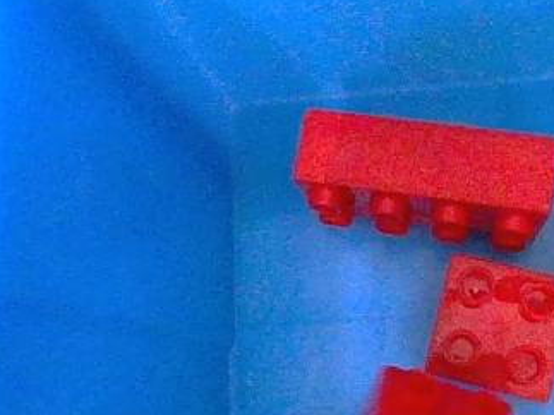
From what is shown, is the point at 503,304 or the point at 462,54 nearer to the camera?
the point at 503,304

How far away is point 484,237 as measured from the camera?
0.18m

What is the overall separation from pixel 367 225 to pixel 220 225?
0.137 ft

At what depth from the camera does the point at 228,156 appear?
205mm

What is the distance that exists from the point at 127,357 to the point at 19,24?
6.2 centimetres

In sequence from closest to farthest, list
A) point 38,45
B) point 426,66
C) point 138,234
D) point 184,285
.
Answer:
point 38,45 < point 138,234 < point 184,285 < point 426,66

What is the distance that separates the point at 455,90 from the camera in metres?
0.20

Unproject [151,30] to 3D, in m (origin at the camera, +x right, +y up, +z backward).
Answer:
(-0.027, 0.039, -0.158)

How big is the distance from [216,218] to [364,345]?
54mm

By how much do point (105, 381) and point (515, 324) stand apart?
94 millimetres

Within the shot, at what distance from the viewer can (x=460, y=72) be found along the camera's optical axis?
18.8 cm

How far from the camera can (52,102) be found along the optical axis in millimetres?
120

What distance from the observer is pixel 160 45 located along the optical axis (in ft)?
0.53

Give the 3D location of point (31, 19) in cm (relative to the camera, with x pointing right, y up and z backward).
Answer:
(-3.8, 2.9, -11.6)

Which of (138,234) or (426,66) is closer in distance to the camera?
(138,234)

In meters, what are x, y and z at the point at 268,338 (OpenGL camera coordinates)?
(-0.002, -0.038, -0.192)

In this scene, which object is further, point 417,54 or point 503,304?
point 417,54

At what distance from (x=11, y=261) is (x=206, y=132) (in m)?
0.09

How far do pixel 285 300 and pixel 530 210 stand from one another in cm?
7.4

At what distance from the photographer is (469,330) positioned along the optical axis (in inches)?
6.24

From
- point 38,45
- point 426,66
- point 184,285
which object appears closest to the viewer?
point 38,45

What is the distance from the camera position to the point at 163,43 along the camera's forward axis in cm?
16.4

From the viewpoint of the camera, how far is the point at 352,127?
16.9 cm
